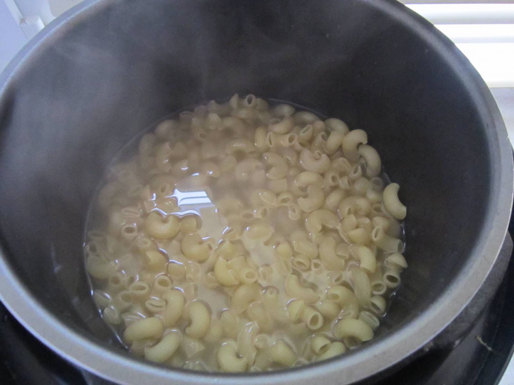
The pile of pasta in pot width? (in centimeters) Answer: 19.0 cm
